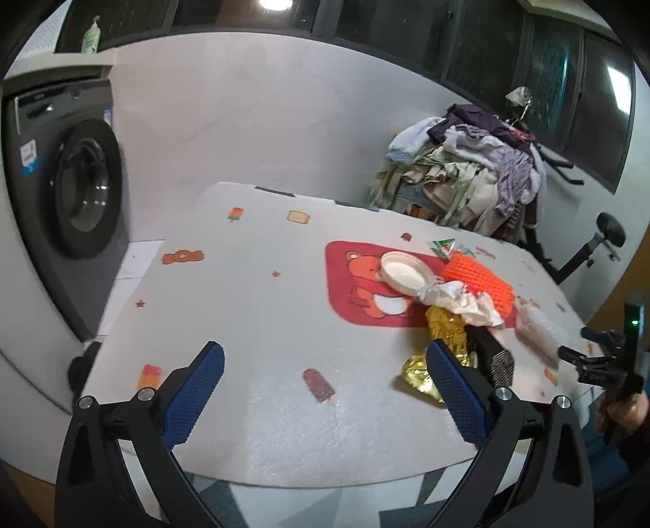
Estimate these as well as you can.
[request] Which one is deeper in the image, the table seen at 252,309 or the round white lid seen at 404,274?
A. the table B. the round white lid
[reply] B
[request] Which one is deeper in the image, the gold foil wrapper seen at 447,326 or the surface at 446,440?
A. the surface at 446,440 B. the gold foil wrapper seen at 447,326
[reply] B
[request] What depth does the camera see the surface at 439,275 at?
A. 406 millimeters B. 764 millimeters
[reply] A
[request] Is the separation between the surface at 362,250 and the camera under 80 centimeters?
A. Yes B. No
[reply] A
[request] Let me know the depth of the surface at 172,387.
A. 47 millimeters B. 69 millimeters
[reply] B
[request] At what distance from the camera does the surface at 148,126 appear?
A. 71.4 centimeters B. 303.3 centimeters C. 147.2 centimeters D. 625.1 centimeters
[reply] A
